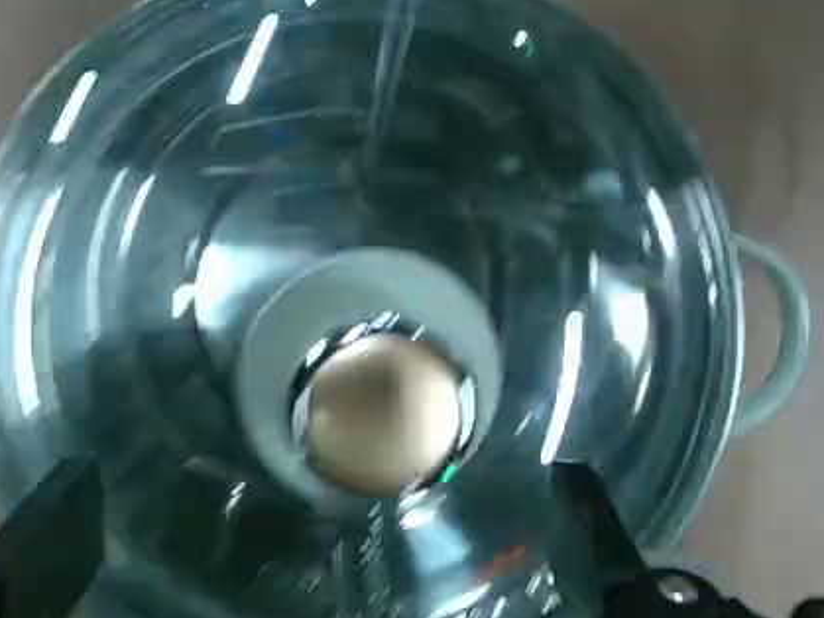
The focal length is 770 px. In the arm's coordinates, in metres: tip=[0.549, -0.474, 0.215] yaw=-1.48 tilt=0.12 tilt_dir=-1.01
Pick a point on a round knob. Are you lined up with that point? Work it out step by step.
Round knob: at (378, 408)
Going straight down, the gripper lands at: (327, 434)
Gap right in the picture ≈ 0.012 m
Gap up in the picture ≈ 0.006 m
Picture right, in the arm's axes = (cos(yaw), sin(yaw)) = (cos(-1.48), sin(-1.48)) = (0.091, -0.996)
Picture up, in the arm's axes = (-sin(yaw), cos(yaw)) = (0.996, 0.091)
Move = gap right · picture right + gap up · picture up = 0.012 · (0.091, -0.996) + 0.006 · (0.996, 0.091) = (0.007, -0.011) m
New position = tip + move = (0.549, -0.474) + (0.007, -0.011) = (0.556, -0.485) m
Distance to move = √(0.007² + (-0.011)²) = 0.013 m
Lined up (within 0.02 m)? 0.013 < 0.02, so yes
